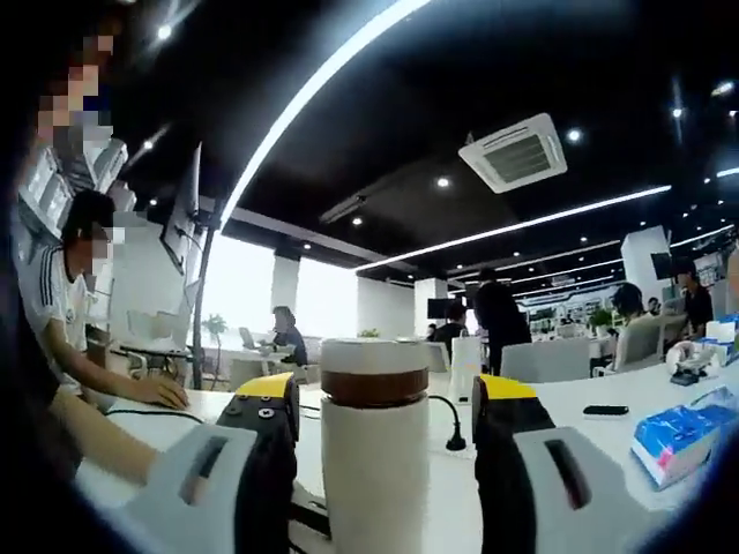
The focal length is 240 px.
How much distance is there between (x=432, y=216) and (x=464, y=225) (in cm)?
67.9

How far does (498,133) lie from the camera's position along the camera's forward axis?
1.810 meters

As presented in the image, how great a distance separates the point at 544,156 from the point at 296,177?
9.949ft

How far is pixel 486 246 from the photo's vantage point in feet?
16.088

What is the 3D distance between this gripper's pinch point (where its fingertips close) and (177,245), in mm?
832

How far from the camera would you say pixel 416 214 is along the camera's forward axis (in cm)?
387.1

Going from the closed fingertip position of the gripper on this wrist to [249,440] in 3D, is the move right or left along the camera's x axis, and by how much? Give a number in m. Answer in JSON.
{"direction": "left", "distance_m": 0.052}

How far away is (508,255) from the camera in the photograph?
521.7 centimetres

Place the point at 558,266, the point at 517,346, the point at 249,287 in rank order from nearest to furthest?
the point at 517,346
the point at 249,287
the point at 558,266

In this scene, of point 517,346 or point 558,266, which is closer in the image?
point 517,346

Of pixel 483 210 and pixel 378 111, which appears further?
pixel 483 210

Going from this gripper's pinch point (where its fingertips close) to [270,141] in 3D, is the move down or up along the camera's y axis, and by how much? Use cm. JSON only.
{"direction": "up", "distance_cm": 122.3}

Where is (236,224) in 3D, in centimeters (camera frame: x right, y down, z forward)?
(-270.3, -82.8, 389.2)

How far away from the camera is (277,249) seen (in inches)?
184.23

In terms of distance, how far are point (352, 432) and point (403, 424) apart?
2.4 centimetres

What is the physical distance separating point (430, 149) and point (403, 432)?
112.76 inches

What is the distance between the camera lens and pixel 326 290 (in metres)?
5.251

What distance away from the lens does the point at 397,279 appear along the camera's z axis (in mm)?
6681

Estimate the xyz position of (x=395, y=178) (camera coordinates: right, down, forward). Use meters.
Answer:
(0.174, -1.193, 3.052)

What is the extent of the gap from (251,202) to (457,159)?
10.391 feet

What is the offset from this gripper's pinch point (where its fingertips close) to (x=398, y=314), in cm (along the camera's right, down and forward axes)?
(43.5, 115.1, 630.0)

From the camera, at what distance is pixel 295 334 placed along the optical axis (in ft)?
8.079

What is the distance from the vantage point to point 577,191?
105.88 inches

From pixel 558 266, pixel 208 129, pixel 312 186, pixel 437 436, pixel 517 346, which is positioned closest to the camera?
pixel 437 436

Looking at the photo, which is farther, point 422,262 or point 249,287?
point 422,262

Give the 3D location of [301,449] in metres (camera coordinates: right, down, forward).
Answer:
(-0.142, 0.319, 0.327)
